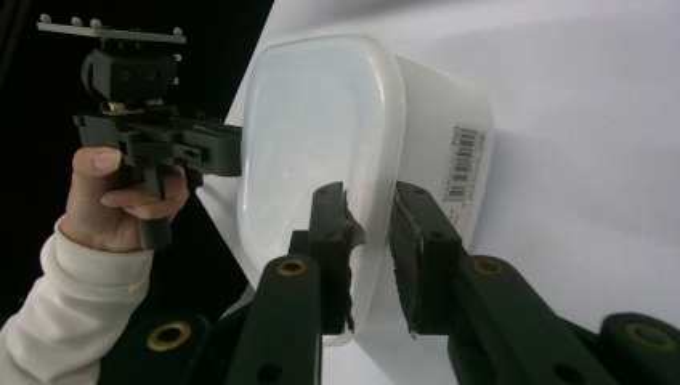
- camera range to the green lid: no green lid in view
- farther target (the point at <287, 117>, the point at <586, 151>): the point at <287, 117>
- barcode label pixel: <464, 161>
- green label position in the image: not in this picture
